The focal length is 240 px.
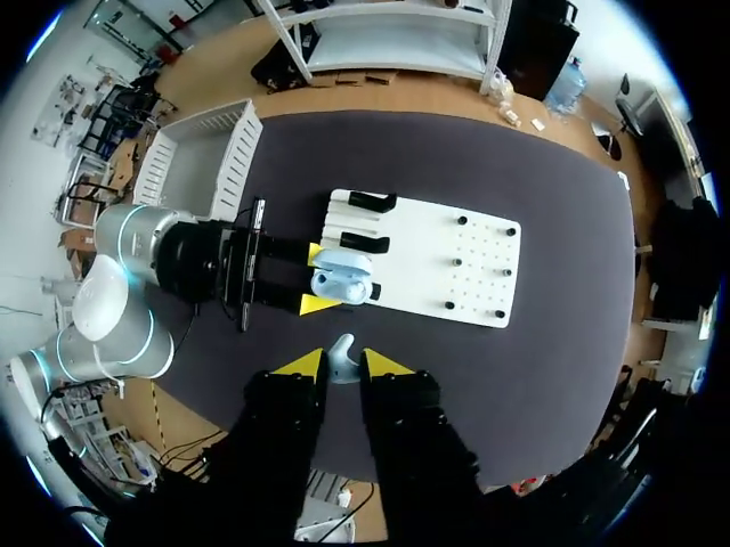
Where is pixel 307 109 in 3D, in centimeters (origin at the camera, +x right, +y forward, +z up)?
(-27.0, 125.8, 97.1)

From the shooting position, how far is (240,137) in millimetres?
352

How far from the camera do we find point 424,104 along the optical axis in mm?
1104

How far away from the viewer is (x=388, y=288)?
33.2 cm

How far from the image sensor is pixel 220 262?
0.672ft

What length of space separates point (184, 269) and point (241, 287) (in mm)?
65

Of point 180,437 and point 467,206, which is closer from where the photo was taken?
point 467,206

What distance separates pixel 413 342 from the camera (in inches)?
12.78

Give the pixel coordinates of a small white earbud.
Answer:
(343, 348)

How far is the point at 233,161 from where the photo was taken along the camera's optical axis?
1.167 ft

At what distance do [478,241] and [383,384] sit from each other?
0.30 metres

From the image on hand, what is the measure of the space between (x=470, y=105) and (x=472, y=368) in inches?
55.84

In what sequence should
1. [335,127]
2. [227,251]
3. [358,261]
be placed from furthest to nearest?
[335,127]
[227,251]
[358,261]

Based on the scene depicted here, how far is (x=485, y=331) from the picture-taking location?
30.4 centimetres

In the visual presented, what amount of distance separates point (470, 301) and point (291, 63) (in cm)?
171.2

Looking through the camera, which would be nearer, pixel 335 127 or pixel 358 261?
pixel 358 261

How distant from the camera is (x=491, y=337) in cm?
30.1

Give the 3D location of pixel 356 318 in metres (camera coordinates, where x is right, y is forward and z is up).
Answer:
(0.008, 0.344, -0.076)
